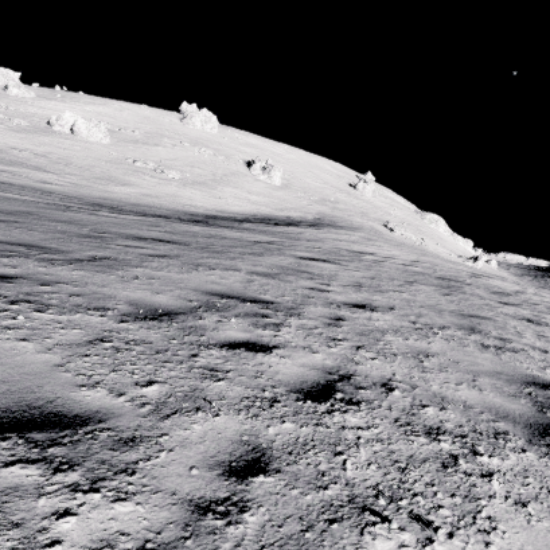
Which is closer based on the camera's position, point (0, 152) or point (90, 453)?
point (90, 453)

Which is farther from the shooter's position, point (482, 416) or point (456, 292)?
point (456, 292)

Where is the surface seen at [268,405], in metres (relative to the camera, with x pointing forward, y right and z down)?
(3.40, -0.04, 1.01)

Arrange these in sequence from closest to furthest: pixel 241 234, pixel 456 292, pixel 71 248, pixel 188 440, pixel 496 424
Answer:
1. pixel 188 440
2. pixel 496 424
3. pixel 71 248
4. pixel 456 292
5. pixel 241 234

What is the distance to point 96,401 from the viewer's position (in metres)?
2.96

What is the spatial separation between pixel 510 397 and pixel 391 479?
2769 mm

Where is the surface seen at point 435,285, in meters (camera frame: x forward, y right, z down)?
(13.04, 4.96, 0.33)

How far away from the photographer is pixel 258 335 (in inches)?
197

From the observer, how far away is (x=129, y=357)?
373 cm

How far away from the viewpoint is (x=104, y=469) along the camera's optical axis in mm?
2335

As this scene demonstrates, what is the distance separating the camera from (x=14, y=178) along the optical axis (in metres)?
29.5

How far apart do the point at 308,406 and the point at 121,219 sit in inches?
538

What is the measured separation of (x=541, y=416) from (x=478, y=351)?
209 centimetres

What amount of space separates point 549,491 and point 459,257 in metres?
71.8

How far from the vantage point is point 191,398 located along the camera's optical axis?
3.26 metres

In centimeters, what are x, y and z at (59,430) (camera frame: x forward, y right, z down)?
(258, -123, 89)

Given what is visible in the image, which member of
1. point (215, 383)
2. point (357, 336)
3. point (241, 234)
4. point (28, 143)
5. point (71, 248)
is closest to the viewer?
point (215, 383)

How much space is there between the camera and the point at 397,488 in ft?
8.82

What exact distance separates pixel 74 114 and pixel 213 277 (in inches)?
2168

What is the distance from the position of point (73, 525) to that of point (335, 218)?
168ft

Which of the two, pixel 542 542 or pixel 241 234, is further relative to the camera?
pixel 241 234

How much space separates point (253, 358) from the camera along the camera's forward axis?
4.29 m

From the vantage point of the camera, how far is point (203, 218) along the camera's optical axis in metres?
26.0
